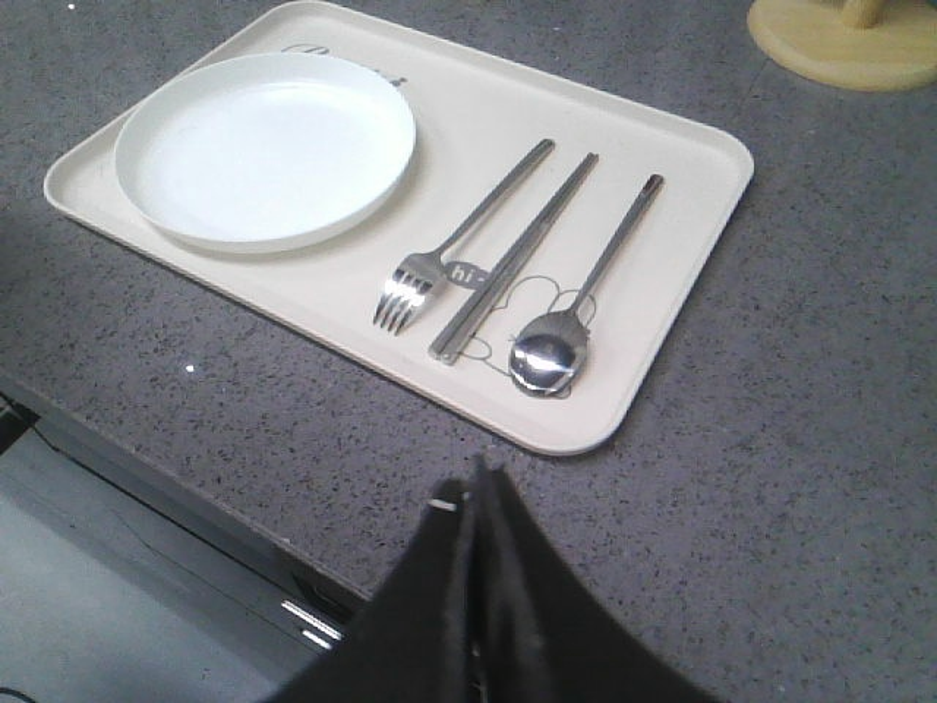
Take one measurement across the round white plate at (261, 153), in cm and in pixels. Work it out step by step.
Actual size ≈ 18.2 cm
Edges: (116, 152), (410, 152)
Apparent size = 410 - 116 = 294 px
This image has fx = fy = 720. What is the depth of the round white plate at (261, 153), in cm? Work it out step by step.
Depth = focal length · actual size / apparent size = 720 · 18.2 / 294 = 44.6 cm
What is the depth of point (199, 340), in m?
0.387
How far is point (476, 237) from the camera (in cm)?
42.8
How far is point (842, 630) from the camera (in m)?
0.296
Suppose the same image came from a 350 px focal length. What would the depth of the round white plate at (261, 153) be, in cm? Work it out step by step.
Depth = focal length · actual size / apparent size = 350 · 18.2 / 294 = 21.7 cm
